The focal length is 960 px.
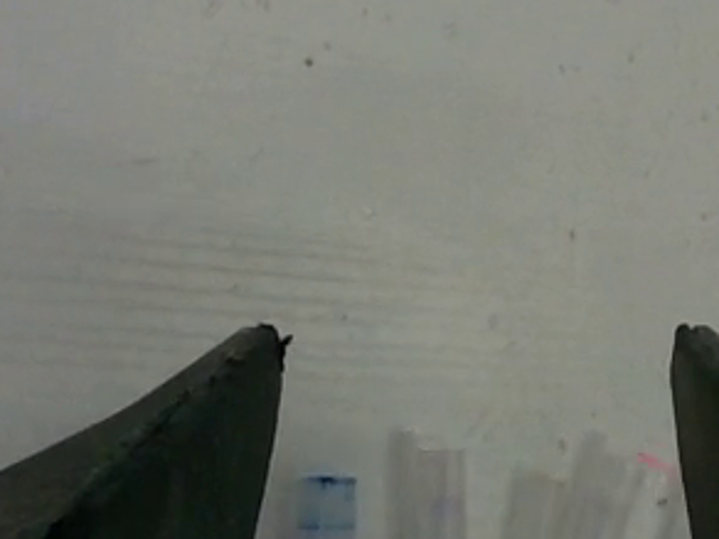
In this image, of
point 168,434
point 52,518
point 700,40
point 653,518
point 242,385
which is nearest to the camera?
point 52,518

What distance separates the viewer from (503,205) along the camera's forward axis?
0.807 ft

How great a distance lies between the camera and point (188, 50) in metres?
0.229

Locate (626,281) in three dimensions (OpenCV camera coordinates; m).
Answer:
(0.072, 0.004, 0.253)

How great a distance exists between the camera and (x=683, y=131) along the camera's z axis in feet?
0.875

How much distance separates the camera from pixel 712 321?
0.850 feet

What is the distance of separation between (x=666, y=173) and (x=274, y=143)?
0.362 ft

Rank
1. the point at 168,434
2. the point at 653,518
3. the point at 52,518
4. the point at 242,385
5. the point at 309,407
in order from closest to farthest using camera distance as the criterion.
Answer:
the point at 52,518, the point at 168,434, the point at 242,385, the point at 309,407, the point at 653,518

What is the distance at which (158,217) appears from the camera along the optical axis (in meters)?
0.221

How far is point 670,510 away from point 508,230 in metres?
0.085

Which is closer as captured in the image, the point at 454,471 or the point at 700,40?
the point at 454,471

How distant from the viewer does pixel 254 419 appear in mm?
138

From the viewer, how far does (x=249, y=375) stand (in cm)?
13.6

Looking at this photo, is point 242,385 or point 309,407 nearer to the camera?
point 242,385

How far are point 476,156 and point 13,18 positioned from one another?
0.110m

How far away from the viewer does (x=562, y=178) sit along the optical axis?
0.253m

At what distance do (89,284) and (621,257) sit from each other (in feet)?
0.433

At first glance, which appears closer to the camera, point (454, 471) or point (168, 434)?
point (168, 434)

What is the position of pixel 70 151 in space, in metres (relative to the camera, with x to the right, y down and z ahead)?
(-0.061, -0.026, 0.219)

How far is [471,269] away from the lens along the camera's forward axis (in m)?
0.241

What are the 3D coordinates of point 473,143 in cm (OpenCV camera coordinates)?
(3.0, -3.2, 24.6)

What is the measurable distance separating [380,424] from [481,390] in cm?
2.7

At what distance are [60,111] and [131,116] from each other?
1.4 cm
